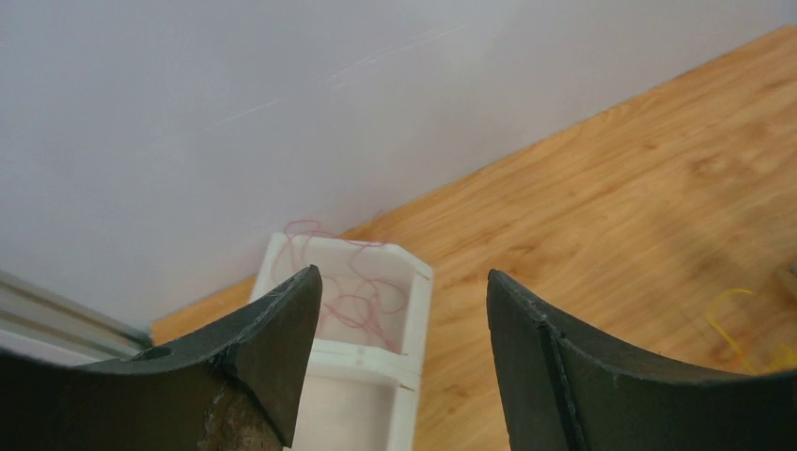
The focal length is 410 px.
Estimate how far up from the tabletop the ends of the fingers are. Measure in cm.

32.8 cm.

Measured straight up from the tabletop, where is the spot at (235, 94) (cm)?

25.2 cm.

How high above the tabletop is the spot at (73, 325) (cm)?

9.1 cm.

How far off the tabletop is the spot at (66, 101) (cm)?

29.2 cm.

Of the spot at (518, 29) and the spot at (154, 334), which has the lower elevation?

The spot at (154, 334).

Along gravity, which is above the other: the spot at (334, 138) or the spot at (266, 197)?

The spot at (334, 138).

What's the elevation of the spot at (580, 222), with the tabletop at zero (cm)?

0.0 cm.

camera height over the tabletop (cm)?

46.7 cm.

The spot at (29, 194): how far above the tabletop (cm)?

23.6 cm.

